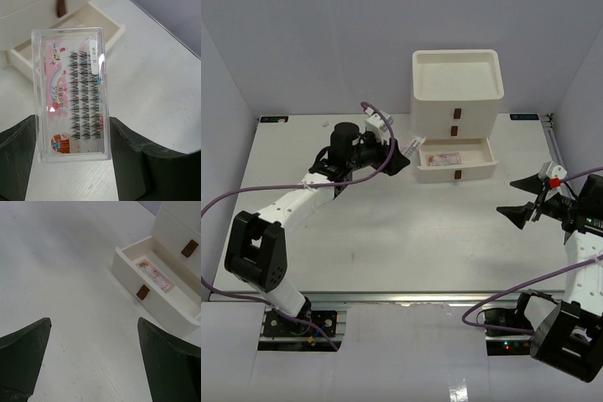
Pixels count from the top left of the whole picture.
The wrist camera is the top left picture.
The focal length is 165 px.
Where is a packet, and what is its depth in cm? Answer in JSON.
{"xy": [71, 92], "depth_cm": 13.6}
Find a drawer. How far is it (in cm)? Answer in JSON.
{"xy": [116, 29], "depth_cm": 41.1}
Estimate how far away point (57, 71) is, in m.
0.136
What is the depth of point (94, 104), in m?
0.136
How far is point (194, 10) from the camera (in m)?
0.526
